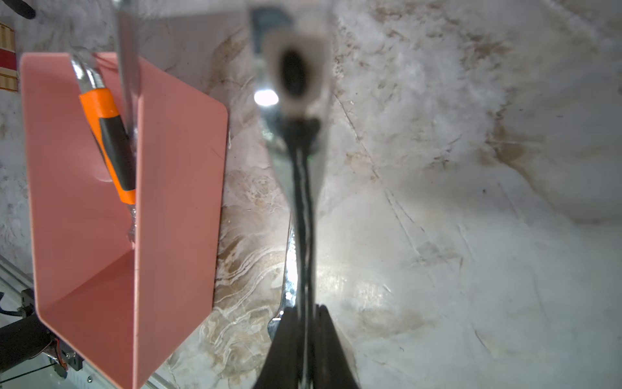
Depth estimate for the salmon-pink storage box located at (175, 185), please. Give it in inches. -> Estimated at 6.5 in.
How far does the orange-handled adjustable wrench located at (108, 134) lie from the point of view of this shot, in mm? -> That's 160 mm.
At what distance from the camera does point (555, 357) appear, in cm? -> Point (555, 357) sits about 13.5 cm away.
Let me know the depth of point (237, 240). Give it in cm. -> Point (237, 240) sits about 22.1 cm away.
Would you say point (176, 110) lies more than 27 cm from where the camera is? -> No
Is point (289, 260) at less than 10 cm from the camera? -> No
